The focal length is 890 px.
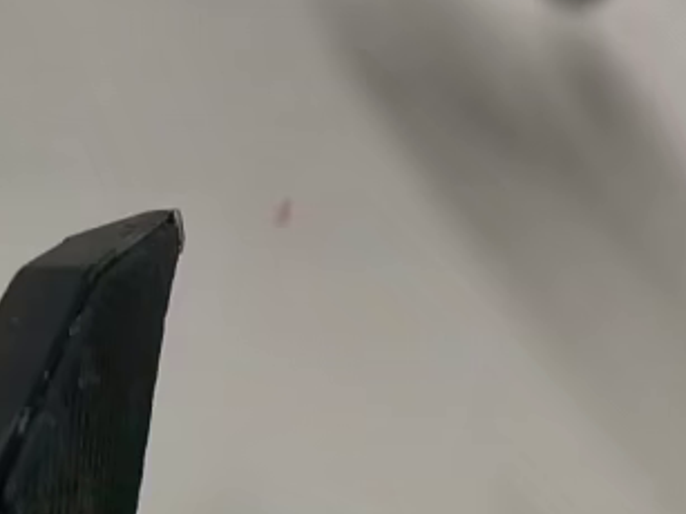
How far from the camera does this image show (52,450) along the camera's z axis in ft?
0.22

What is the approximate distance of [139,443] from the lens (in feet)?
0.29

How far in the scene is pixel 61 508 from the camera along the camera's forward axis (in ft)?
0.22

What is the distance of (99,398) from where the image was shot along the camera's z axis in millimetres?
75

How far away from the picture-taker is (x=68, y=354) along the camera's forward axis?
0.226 feet

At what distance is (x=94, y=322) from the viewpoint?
0.07 meters
